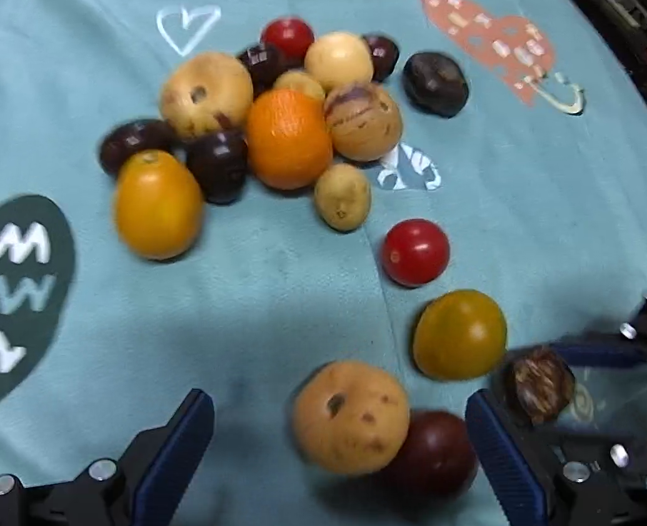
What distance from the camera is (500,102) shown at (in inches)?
9.57

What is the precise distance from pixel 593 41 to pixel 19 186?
23.07 inches

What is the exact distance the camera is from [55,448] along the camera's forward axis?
114mm

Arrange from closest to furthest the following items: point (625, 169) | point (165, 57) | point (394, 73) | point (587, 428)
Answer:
point (587, 428)
point (165, 57)
point (394, 73)
point (625, 169)

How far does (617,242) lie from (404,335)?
202 millimetres

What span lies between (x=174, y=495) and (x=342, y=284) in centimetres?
11.2

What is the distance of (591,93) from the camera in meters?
0.291

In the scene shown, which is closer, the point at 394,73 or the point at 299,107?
the point at 299,107

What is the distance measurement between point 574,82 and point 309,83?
11.42 inches

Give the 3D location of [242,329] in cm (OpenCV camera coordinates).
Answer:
(-3.3, 2.6, 15.2)

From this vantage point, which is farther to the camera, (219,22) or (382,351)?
(219,22)

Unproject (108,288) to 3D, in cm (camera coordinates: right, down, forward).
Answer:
(-9.1, 0.9, 14.3)

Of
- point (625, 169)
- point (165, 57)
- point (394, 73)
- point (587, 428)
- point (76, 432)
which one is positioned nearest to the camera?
point (76, 432)

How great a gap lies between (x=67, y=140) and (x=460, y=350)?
0.211 metres

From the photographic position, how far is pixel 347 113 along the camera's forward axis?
16.6 cm

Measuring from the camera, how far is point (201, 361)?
0.143m

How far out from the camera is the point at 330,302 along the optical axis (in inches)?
6.46

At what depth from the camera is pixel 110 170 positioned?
0.144m

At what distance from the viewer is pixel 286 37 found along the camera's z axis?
18.7 cm

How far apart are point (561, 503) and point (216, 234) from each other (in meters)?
0.156

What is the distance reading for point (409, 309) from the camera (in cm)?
17.1

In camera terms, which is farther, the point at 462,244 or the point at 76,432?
the point at 462,244

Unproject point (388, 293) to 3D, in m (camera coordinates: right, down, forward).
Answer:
(0.029, 0.013, 0.172)
